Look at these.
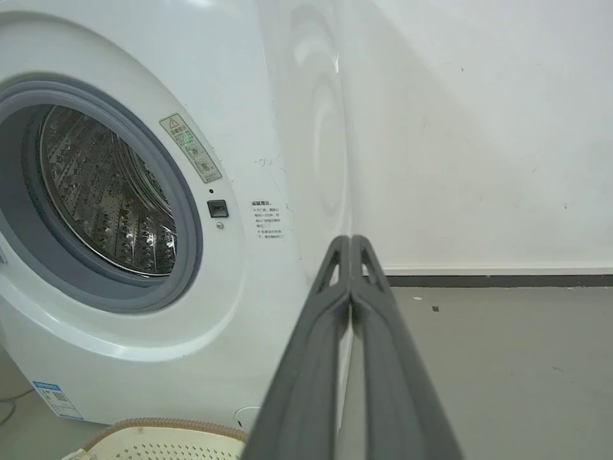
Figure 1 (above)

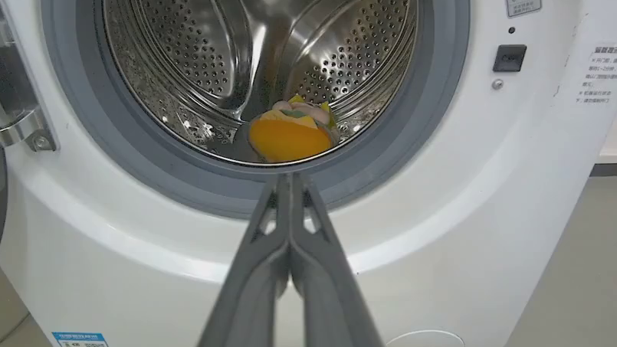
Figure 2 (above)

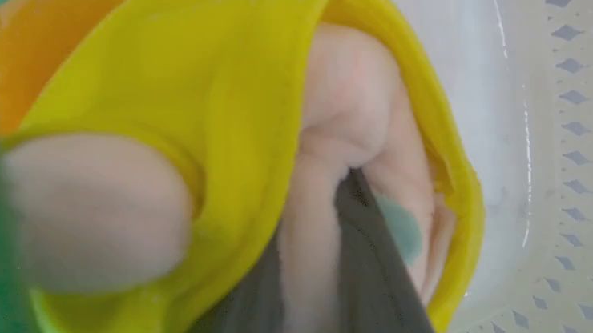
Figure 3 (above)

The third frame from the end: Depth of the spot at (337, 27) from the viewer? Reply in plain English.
The depth at the spot at (337, 27) is 68.0 cm.
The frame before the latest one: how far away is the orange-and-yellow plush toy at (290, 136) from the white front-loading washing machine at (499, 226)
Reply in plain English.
The distance of the white front-loading washing machine at (499, 226) from the orange-and-yellow plush toy at (290, 136) is about 32.7 cm.
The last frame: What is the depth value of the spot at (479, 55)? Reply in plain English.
The distance from the camera to the spot at (479, 55) is 15.1 cm.
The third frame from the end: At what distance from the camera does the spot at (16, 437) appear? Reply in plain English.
Relative to the camera, the spot at (16, 437) sits at a depth of 71.8 cm.
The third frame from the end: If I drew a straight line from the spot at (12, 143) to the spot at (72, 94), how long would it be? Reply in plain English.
Measured in 3D, the distance from the spot at (12, 143) to the spot at (72, 94) is 17.3 cm.
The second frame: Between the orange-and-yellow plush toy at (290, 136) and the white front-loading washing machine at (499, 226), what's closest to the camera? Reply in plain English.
Measured from the camera, the closer of the orange-and-yellow plush toy at (290, 136) and the white front-loading washing machine at (499, 226) is the white front-loading washing machine.
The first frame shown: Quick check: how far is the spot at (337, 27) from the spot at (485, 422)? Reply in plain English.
The distance of the spot at (337, 27) from the spot at (485, 422) is about 86.6 cm.
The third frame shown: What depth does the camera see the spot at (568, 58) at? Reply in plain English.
The camera sees the spot at (568, 58) at a depth of 13.6 cm.
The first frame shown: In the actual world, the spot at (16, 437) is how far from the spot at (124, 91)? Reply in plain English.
The vector from the spot at (16, 437) to the spot at (124, 91) has a length of 82.6 cm.
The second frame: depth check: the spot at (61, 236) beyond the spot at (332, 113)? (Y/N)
N
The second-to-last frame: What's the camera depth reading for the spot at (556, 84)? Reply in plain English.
The camera is separated from the spot at (556, 84) by 29.9 cm.
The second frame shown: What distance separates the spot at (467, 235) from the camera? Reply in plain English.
Measured from the camera, the spot at (467, 235) is 38.5 cm away.
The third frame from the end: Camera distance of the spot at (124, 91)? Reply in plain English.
Looking through the camera, the spot at (124, 91) is about 35.7 cm away.
